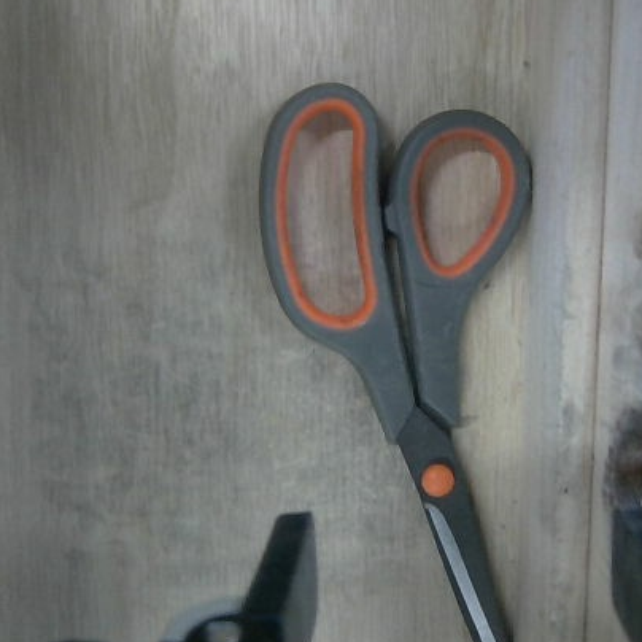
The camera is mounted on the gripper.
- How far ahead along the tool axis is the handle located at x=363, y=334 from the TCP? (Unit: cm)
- 5 cm
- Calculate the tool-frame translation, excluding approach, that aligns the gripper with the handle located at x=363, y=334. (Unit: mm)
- left by 25 mm, up by 37 mm
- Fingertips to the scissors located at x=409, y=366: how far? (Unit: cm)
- 6 cm
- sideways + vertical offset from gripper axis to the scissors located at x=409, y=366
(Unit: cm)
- left by 1 cm, up by 3 cm
